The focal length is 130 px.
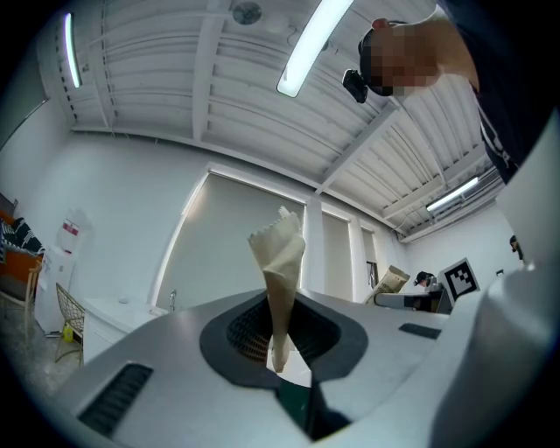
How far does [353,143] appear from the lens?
151.8cm

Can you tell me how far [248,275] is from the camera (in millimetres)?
1463

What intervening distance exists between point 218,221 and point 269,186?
95.2 cm

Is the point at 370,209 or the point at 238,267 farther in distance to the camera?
the point at 370,209

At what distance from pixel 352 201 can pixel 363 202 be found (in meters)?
0.411

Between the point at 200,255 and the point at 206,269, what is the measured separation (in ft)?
0.576

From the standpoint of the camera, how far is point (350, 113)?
1.216 m

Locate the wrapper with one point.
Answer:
[279,267]

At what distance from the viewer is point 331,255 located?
2.114 meters

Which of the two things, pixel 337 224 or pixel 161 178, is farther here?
pixel 337 224

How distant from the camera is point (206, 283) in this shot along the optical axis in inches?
48.00

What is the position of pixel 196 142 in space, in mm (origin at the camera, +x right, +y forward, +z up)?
(-1182, 1484, 1147)

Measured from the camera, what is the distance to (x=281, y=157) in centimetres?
193.3

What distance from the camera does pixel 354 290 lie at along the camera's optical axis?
2000mm

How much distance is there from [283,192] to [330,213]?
39.96 inches

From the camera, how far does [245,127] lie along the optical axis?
1526mm

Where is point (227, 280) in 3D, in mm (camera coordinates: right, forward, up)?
(-587, 1336, -623)

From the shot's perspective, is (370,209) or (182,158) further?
(370,209)
